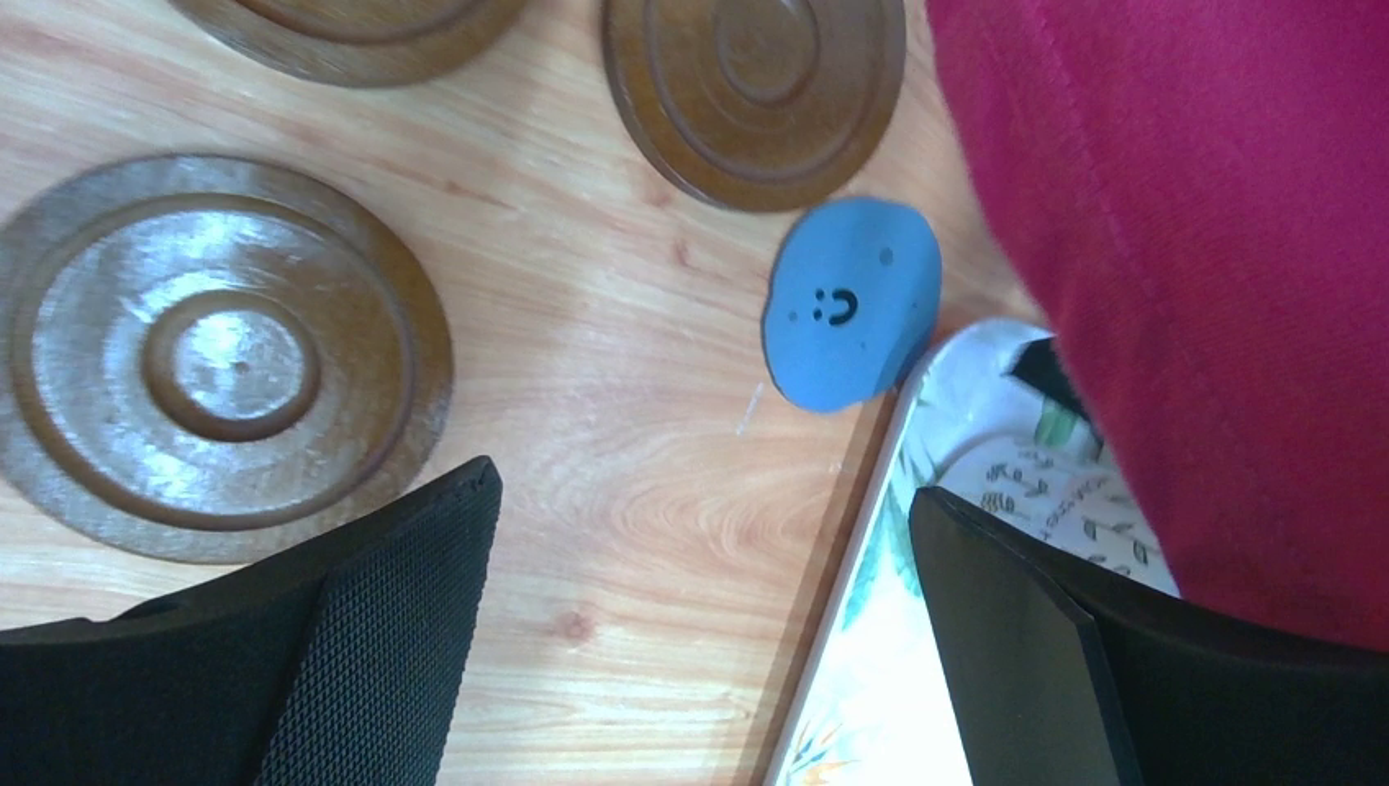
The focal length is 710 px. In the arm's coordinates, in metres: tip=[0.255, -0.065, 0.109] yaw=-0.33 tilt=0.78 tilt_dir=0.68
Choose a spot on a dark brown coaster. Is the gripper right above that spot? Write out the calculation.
Dark brown coaster: pixel (349, 41)
Where the gripper would land: (569, 390)
Offset right in the image ≈ -0.058 m
Offset up in the image ≈ 0.099 m
Image right, in the arm's axes = (cos(yaw), sin(yaw)) = (cos(-0.33), sin(-0.33)) = (0.946, -0.324)
Image up, in the arm's axes = (-sin(yaw), cos(yaw)) = (0.324, 0.946)
Move = offset right × image right + offset up × image up = -0.058 × (0.946, -0.324) + 0.099 × (0.324, 0.946) = (-0.023, 0.112) m
Target = tip + move = (0.255, -0.065) + (-0.023, 0.112) = (0.232, 0.047) m
Length of the move = √((-0.023)² + 0.112²) = 0.114 m
Lined up (within 0.02 m)? 0.114 ≥ 0.02, so no
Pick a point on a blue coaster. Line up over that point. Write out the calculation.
Blue coaster: pixel (855, 277)
Where the gripper would land: (569, 390)
Offset right in the image ≈ 0.114 m
Offset up in the image ≈ 0.036 m
Image right, in the arm's axes = (cos(yaw), sin(yaw)) = (cos(-0.33), sin(-0.33)) = (0.946, -0.324)
Image up, in the arm's axes = (-sin(yaw), cos(yaw)) = (0.324, 0.946)
Move = offset right × image right + offset up × image up = 0.114 × (0.946, -0.324) + 0.036 × (0.324, 0.946) = (0.120, -0.003) m
Target = tip + move = (0.255, -0.065) + (0.120, -0.003) = (0.375, -0.068) m
Length of the move = √(0.120² + (-0.003)²) = 0.120 m
Already lined up (within 0.02 m)? 0.120 ≥ 0.02, so no
